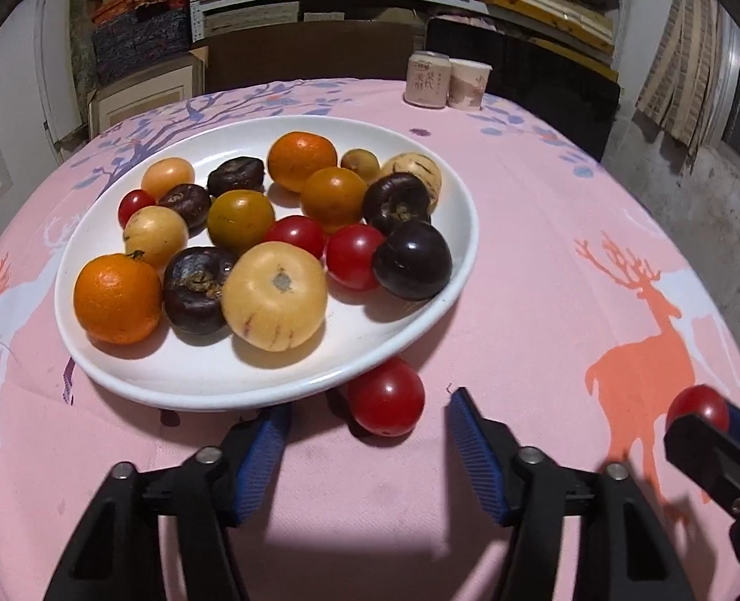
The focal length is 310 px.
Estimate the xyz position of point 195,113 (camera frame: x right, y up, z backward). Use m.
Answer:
(-0.275, 0.300, -0.376)

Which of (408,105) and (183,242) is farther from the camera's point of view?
(408,105)

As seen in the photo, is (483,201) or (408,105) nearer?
(483,201)

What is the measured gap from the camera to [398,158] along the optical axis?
0.575 feet

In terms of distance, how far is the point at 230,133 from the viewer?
229 mm

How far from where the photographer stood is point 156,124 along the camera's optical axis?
36.1 centimetres

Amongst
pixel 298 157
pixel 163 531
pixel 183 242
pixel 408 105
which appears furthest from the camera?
pixel 408 105

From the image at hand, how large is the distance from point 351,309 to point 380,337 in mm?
27

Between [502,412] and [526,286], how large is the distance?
85mm

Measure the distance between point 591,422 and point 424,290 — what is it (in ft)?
0.358

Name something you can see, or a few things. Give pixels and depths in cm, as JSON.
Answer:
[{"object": "white oval plate", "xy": [427, 324], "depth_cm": 10.8}, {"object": "loose red tomato", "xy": [386, 397], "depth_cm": 10.3}]

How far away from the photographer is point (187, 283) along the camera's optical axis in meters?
0.120

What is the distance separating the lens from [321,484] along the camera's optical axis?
10.1cm

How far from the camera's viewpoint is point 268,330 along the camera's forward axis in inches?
4.12

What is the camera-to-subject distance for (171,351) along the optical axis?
0.122m

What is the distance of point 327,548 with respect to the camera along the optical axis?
85 mm

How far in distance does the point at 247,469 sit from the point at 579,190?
36.6cm

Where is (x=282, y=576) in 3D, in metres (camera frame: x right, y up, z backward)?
(-0.031, -0.097, -0.076)
